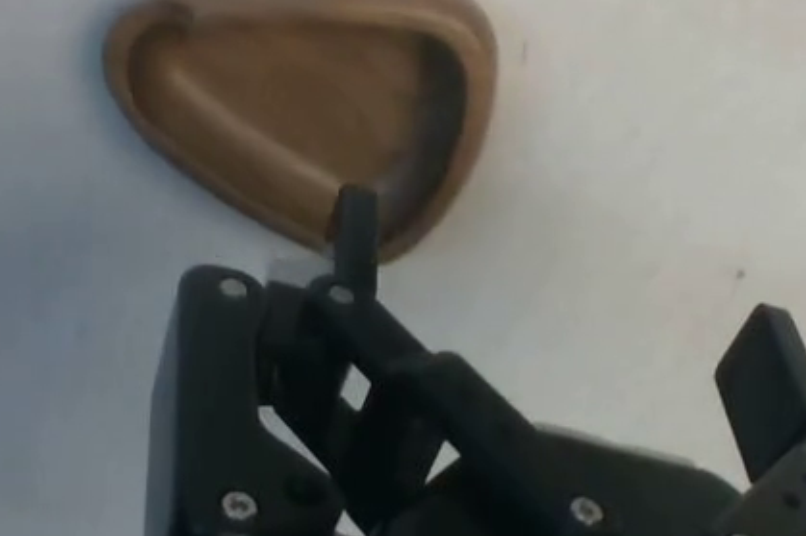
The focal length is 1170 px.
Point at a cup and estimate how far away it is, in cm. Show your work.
Location: (306, 98)
Edges: (105, 68), (484, 133)
Span in pixels = √((484 - 105)² + (133 - 68)²) = 385 px
Real span ≈ 10.0 cm
Depth = focal length × real span / span in pixels = 1170 × 10.0 / 385 = 30.4 cm
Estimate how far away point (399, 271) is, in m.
0.351
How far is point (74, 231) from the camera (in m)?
0.331
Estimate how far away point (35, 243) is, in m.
0.331
